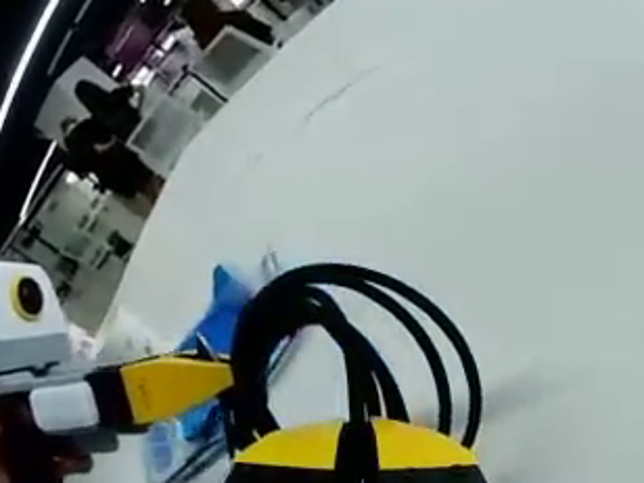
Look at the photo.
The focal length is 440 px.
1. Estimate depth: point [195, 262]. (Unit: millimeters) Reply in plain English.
In camera coordinates, point [195, 262] has a depth of 584 mm.
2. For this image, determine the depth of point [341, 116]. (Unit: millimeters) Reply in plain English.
From the lens, point [341, 116] is about 483 mm away.
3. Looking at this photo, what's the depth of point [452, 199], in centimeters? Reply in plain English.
The distance from the camera to point [452, 199] is 26.6 cm.
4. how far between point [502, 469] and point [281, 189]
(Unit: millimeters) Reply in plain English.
Measured point to point, point [502, 469] and point [281, 189] are 394 mm apart.
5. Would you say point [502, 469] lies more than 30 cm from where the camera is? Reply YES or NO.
NO.
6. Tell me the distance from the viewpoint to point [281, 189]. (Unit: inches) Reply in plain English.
From the lens, point [281, 189] is about 19.4 in away.
